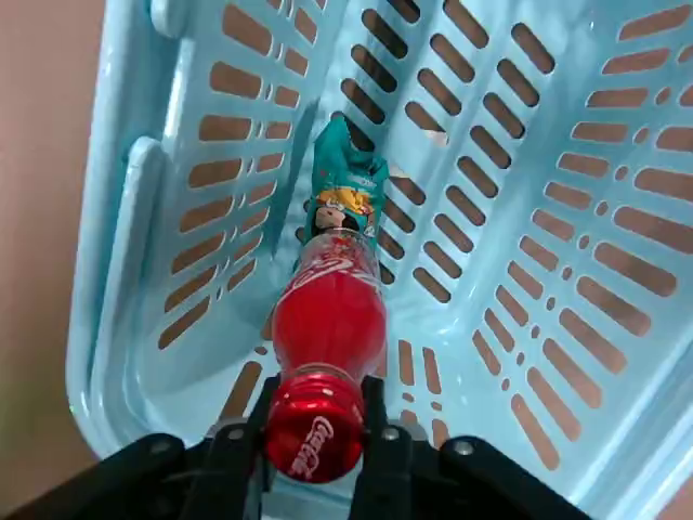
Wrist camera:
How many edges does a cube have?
Twelve edges
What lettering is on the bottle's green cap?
The cap isn't green; it is red, with white Coca-Cola lettering.
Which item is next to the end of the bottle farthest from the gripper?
A teal packet
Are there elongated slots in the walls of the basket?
Yes, the basket walls have many elongated slots.
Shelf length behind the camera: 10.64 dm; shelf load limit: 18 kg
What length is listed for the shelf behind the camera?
10.64 dm
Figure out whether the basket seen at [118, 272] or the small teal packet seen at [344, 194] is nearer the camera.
The basket.
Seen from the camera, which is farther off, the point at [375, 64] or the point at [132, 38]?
The point at [375, 64].
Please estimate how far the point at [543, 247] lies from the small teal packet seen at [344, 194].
5.1 in.
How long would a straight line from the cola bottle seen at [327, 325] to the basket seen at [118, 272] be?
2.9 in.
